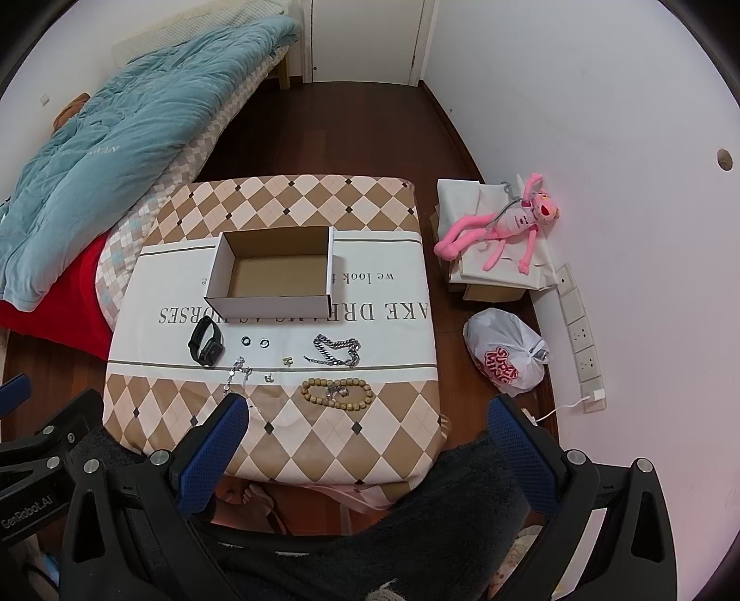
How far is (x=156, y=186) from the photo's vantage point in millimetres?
507

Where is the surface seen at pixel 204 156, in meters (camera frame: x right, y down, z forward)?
(-0.479, -0.465, 0.643)

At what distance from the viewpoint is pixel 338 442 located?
35.2cm

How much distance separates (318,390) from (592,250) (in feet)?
2.473

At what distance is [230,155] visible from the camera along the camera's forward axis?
1219 millimetres

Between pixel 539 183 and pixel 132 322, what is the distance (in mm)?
1141

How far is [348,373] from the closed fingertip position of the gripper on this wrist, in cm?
26.9

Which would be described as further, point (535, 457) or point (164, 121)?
point (164, 121)

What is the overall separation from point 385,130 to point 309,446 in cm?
163.8

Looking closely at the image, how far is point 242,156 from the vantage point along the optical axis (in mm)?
1218

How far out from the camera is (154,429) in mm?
322

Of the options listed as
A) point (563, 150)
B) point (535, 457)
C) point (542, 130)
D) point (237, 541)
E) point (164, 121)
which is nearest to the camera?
point (535, 457)

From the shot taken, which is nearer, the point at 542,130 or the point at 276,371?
the point at 276,371

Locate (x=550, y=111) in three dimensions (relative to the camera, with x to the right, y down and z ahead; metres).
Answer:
(0.585, -0.651, 0.597)

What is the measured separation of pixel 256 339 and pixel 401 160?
124.1cm

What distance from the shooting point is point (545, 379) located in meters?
0.802

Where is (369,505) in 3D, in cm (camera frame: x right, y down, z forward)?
(0.3, 32.2, 40.3)

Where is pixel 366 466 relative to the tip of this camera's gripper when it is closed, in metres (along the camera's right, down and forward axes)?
(-0.003, 0.165, 0.212)

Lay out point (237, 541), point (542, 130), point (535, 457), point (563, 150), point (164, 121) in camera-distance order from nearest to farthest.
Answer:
point (535, 457)
point (237, 541)
point (164, 121)
point (563, 150)
point (542, 130)

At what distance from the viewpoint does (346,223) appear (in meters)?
0.503

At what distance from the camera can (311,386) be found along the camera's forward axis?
0.380 metres

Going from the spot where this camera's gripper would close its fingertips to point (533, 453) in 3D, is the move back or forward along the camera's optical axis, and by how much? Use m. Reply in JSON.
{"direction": "back", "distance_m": 0.059}

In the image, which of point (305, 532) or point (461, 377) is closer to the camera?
point (305, 532)

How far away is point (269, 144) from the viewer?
1274 mm

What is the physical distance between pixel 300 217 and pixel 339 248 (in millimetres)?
106

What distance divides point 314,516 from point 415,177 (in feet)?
4.586

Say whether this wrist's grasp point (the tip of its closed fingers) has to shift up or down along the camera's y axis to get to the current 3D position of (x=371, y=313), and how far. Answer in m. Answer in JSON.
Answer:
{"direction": "up", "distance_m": 0.038}
